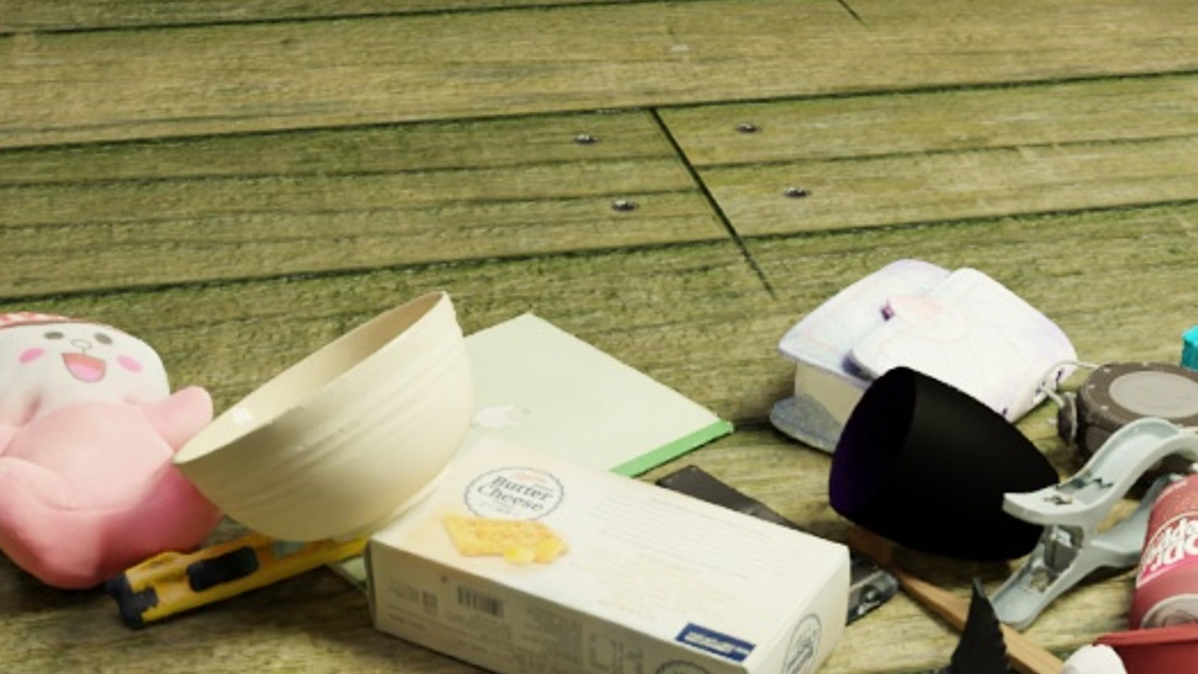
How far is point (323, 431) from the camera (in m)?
0.963
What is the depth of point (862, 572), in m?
1.070
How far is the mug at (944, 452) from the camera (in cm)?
108.5
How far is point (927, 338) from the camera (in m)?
1.173
